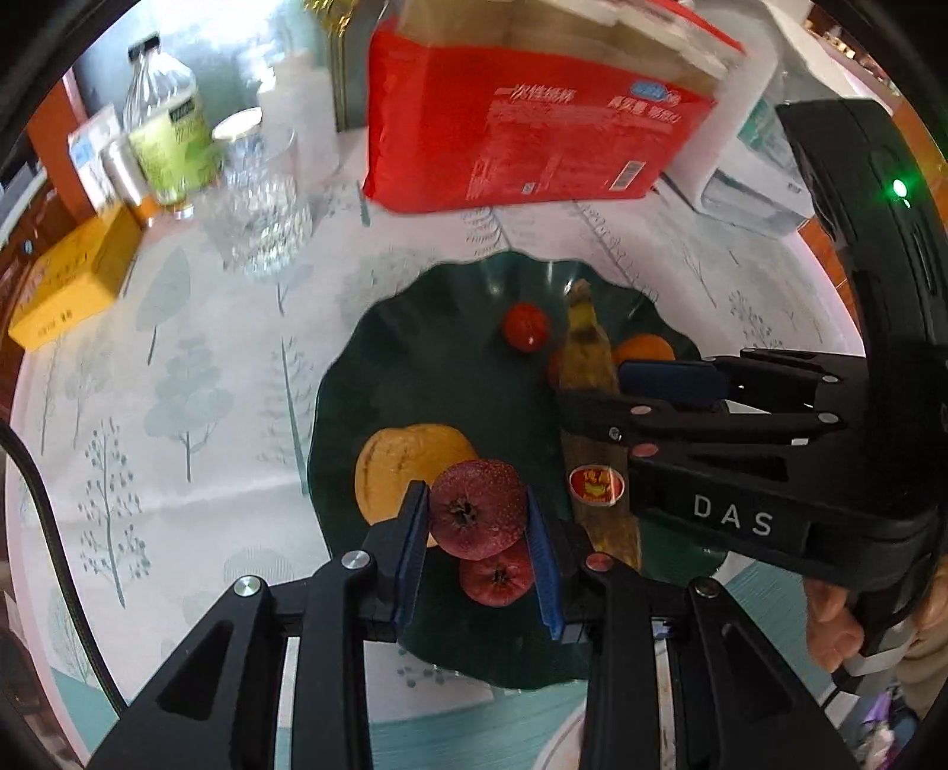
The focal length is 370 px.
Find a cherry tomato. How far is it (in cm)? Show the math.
Position in the image: (525, 327)
Edge pixels: (506, 314), (546, 341)
Apparent size = sqrt((546 - 506)**2 + (341 - 314)**2) = 48 px
Real size ~ 2.7 cm
Depth = focal length * real size / apparent size = 370 * 2.7 / 48 = 20.8 cm
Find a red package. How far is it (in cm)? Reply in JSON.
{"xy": [466, 127], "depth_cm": 17.8}
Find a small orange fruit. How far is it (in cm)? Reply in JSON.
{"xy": [643, 346], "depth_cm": 18.9}
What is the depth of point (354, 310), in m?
0.218
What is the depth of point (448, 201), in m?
0.247
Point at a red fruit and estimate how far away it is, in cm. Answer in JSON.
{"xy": [479, 498], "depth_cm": 10.9}
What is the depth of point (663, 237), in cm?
29.2
